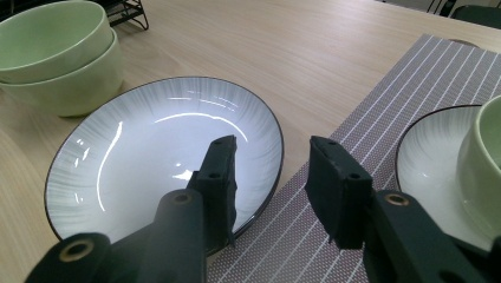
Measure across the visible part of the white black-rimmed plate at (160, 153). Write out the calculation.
True size ≈ 17.7 cm
Edges: (53, 164), (283, 151)
Size in pixels = √((283 − 53)² + (164 − 151)²) = 230 px
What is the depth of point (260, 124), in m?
0.223
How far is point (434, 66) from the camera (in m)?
0.313
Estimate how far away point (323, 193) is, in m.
0.087
